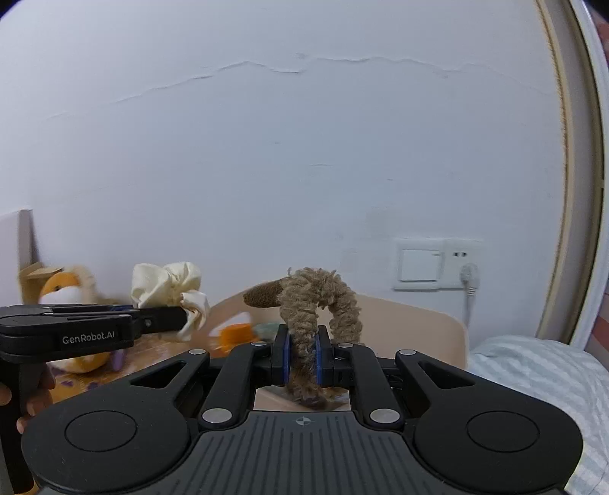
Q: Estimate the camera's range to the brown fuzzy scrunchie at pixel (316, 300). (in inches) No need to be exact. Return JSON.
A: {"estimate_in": 6}
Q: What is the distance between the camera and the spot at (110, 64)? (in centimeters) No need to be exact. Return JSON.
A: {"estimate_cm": 33}
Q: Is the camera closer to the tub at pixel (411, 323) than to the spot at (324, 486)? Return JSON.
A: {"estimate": false}
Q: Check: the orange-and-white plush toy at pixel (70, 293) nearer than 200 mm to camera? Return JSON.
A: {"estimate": false}
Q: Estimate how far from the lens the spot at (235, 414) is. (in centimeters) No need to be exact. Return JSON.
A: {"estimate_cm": 6}
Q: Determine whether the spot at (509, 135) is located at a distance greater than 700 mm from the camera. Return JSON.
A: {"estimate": false}
